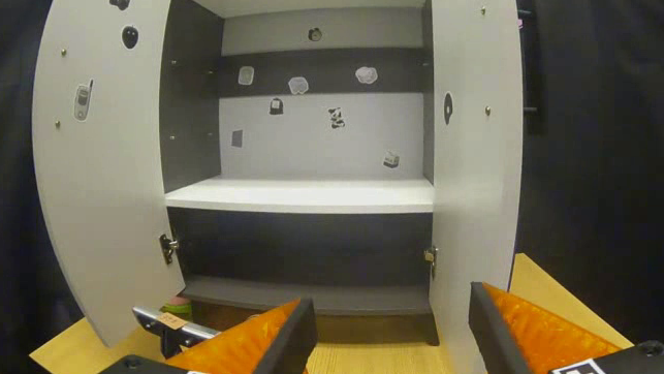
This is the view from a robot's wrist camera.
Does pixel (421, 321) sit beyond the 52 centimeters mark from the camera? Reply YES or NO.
YES
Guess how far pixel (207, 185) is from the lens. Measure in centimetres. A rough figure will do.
roughly 69 centimeters
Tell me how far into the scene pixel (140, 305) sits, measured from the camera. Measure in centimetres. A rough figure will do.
roughly 45 centimeters
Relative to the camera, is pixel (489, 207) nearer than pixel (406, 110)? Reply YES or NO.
YES
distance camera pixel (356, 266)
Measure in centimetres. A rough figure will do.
roughly 73 centimeters
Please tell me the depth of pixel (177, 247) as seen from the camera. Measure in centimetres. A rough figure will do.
roughly 58 centimeters
